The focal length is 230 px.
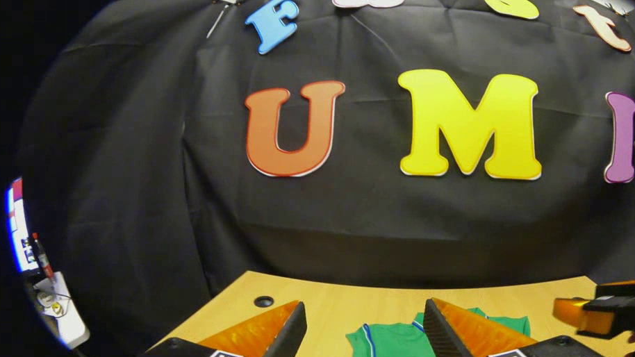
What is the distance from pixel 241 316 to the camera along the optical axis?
0.347 metres

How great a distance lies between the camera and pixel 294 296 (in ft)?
1.409

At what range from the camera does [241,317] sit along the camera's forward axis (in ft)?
1.134

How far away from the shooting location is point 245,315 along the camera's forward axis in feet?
1.150
